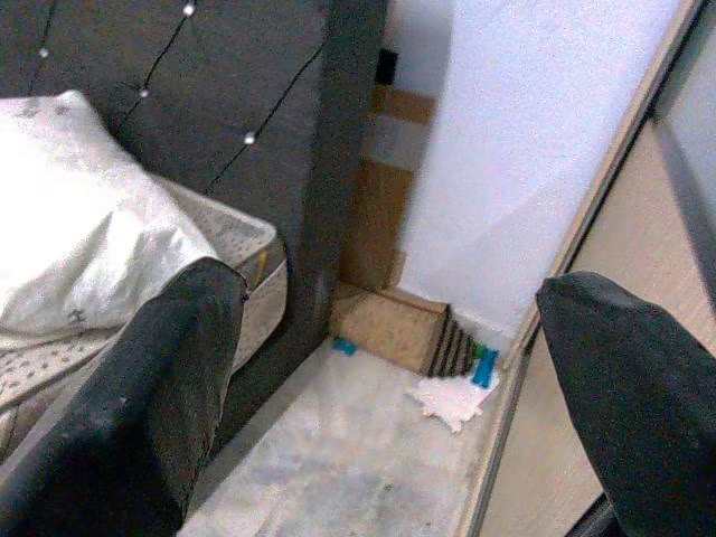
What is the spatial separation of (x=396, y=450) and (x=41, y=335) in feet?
2.336

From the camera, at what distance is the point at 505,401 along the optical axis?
3.409 ft

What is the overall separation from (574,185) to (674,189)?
48.3 centimetres

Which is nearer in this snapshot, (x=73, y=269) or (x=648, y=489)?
(x=648, y=489)

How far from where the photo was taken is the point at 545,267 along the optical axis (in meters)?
1.123

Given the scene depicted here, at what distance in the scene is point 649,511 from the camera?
2.69 inches

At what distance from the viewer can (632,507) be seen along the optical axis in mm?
72

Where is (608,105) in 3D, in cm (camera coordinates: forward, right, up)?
(92.7, 51.4, 32.6)

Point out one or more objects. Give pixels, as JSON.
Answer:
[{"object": "matt cardboard box", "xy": [387, 323]}]

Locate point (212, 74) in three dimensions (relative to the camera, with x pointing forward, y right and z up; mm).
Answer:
(799, -252, 335)

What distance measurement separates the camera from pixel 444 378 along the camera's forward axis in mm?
1171

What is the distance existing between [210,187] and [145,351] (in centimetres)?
91.1

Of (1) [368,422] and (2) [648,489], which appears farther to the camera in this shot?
(1) [368,422]

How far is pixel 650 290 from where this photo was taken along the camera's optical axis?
0.472 m

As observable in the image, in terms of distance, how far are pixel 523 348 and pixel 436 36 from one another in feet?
2.584

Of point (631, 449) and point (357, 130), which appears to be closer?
point (631, 449)

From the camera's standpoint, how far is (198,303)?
0.252ft

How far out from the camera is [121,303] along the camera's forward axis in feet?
1.884
